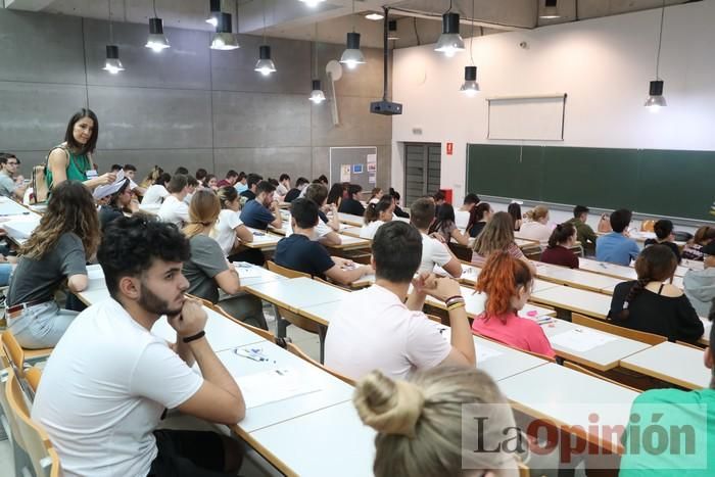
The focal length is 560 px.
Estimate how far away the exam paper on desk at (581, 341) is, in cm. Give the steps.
Edge pixels: (553, 346), (609, 335)
Actual size ≈ 32.6 cm
Size in pixels = √((609 − 553)² + (346 − 335)²) = 57 px
Depth = focal length × actual size ÷ size in pixels = 560 × 32.6 ÷ 57 = 320.3 cm
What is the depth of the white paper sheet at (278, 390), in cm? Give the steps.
Edge pixels: (243, 397), (314, 379)
Actual size ≈ 29.9 cm
Size in pixels = √((314 − 243)² + (397 − 379)²) = 73 px
Depth = focal length × actual size ÷ size in pixels = 560 × 29.9 ÷ 73 = 229.4 cm
